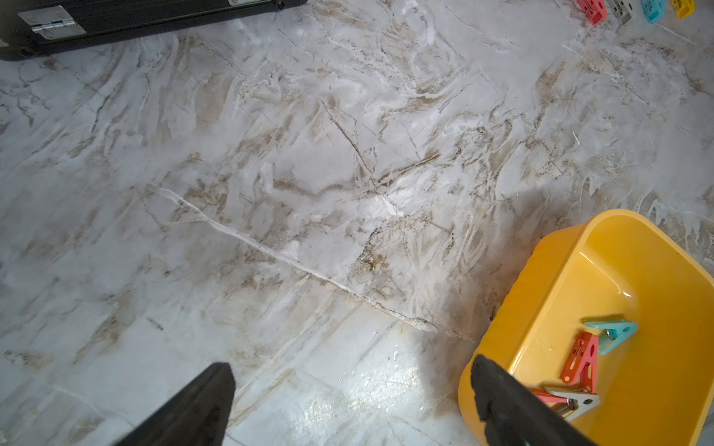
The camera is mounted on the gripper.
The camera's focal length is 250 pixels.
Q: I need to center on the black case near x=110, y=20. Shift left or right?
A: left
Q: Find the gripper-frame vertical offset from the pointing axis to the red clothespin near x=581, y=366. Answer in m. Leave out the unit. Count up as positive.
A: -0.141
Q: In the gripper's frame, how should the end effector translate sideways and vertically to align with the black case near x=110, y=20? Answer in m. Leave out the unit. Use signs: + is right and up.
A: -0.216, 0.144
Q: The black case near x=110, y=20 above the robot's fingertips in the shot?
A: yes
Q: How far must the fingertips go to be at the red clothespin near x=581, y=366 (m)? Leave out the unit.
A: 0.291
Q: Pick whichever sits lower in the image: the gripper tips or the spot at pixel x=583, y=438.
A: the spot at pixel x=583, y=438
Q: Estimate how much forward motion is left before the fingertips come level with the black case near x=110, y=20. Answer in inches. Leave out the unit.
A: 8.5
